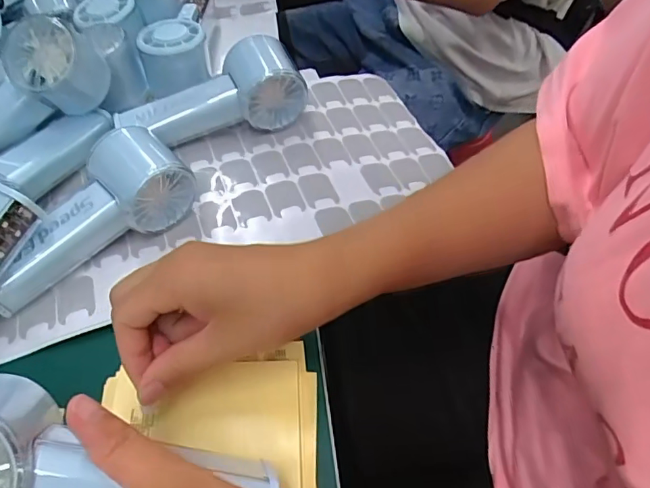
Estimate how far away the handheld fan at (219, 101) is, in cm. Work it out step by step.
Endpoints: (118, 127), (272, 36)
Actual size ≈ 14.7 cm
Size in the image = √((272 - 118)² + (127 - 36)²) = 179 px
Focal length ≈ 500 px
Depth = focal length · actual size / size in the image = 500 · 14.7 / 179 = 41.1 cm
